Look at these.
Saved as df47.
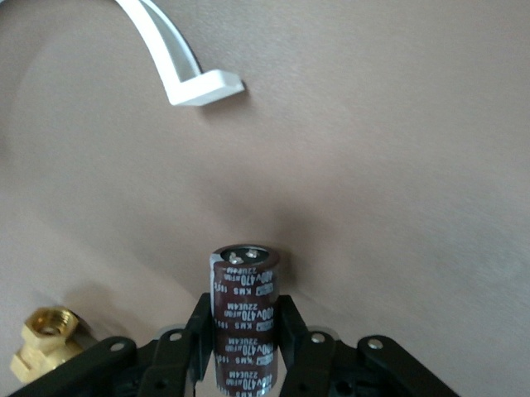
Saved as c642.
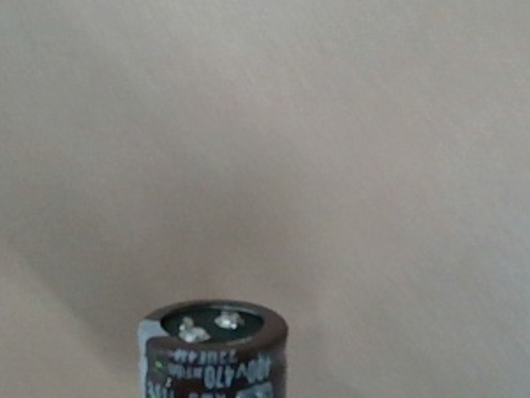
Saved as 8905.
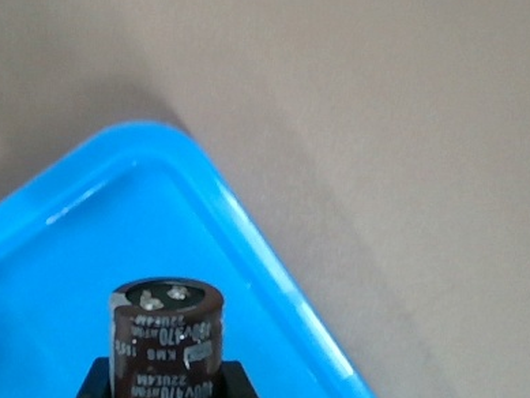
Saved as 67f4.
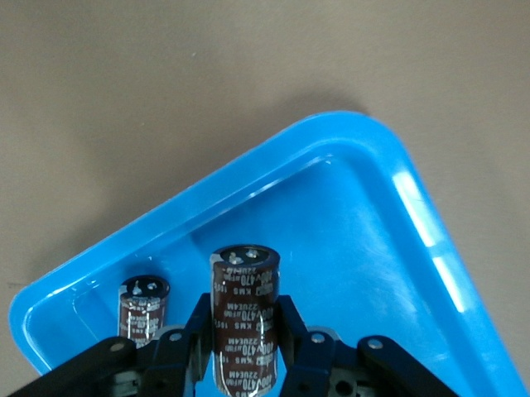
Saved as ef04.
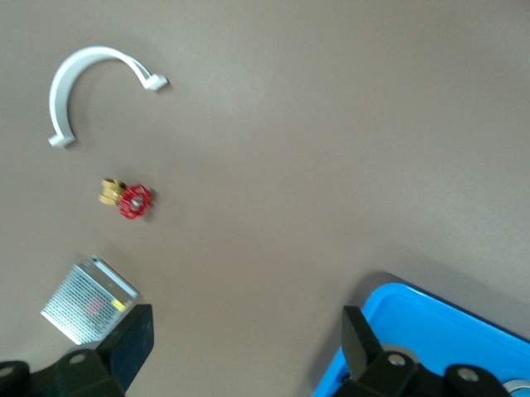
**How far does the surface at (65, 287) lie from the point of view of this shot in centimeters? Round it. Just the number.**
49

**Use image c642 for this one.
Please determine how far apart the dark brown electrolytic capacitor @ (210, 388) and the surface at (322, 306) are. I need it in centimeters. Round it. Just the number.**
8

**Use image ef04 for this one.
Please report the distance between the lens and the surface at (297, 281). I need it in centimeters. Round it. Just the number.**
47

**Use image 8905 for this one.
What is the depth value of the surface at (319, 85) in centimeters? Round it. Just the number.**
27

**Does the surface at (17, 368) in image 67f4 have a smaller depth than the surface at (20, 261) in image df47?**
nope

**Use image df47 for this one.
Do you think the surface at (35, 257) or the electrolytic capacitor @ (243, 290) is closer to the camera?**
electrolytic capacitor @ (243, 290)

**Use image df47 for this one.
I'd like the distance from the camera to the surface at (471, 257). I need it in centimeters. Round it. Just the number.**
15

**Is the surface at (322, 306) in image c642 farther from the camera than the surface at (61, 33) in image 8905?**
nope

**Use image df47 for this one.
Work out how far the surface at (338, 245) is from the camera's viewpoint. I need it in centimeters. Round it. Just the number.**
16

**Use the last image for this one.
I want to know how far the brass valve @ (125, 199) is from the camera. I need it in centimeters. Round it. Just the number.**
44

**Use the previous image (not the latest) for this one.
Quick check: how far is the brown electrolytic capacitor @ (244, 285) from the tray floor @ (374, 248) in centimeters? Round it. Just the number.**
10

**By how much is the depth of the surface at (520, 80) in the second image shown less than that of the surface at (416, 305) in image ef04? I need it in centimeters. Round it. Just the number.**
26

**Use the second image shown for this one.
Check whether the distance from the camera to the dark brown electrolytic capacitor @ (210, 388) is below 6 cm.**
nope

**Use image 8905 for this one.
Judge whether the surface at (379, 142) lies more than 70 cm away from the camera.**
nope

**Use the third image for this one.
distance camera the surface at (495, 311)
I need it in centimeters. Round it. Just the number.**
32

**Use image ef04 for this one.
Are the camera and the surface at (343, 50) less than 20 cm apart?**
nope

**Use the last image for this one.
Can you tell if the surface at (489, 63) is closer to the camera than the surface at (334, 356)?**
yep

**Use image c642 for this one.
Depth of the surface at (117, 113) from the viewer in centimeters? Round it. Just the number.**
19

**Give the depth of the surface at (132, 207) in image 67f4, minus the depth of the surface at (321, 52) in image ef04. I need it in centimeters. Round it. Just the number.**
-22

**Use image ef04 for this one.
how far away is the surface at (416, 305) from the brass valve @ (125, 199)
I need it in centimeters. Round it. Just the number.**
43

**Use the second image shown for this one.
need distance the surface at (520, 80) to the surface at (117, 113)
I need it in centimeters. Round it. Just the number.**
11

